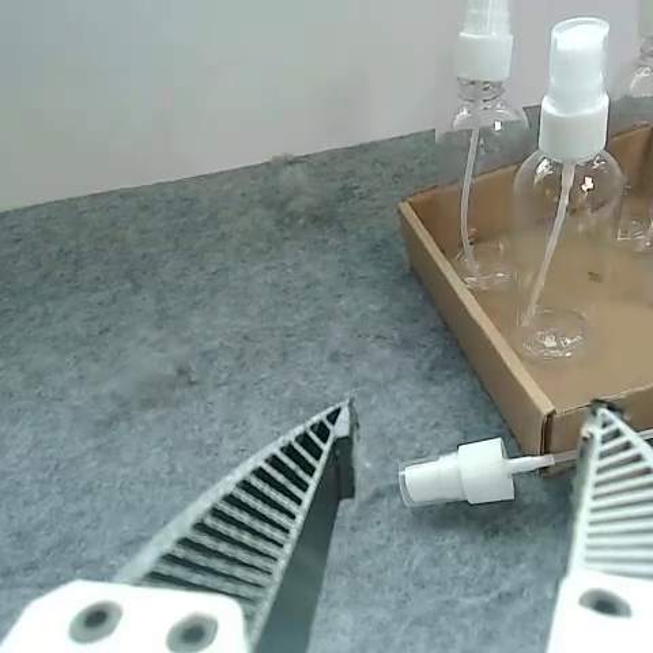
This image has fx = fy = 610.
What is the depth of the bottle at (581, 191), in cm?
22.6
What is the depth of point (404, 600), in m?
0.21
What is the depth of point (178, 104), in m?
0.42
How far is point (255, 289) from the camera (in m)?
0.35
